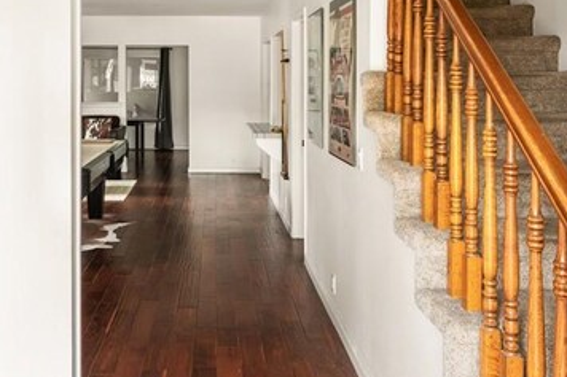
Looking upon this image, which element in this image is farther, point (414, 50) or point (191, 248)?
point (191, 248)

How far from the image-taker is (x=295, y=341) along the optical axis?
4220 mm

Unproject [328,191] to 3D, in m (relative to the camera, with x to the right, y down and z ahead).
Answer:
(0.28, 0.02, 4.77)

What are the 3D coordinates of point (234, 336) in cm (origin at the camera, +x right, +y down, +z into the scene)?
(-27, 82, 424)

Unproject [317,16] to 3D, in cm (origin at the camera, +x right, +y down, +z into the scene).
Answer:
(23, -118, 519)

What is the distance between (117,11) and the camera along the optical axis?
411 inches

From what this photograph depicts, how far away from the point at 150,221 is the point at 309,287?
271 cm

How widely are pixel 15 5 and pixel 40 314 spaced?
3.58ft

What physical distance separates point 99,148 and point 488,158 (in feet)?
18.7

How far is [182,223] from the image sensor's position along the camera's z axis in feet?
24.6

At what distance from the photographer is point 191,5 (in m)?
9.61

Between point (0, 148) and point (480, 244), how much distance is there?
1.62 meters

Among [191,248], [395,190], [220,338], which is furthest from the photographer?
[191,248]

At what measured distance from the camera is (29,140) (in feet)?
8.41

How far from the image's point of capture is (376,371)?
3.40m

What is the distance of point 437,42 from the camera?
2647 millimetres

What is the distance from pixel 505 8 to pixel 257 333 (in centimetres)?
218

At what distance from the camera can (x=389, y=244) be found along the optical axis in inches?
123

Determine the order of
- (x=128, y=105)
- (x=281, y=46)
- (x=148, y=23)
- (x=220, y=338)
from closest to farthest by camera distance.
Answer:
(x=220, y=338), (x=281, y=46), (x=148, y=23), (x=128, y=105)

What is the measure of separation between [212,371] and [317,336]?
2.60 feet

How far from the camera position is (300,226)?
6.89 metres

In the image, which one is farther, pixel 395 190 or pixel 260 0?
pixel 260 0

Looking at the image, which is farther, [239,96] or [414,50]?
[239,96]
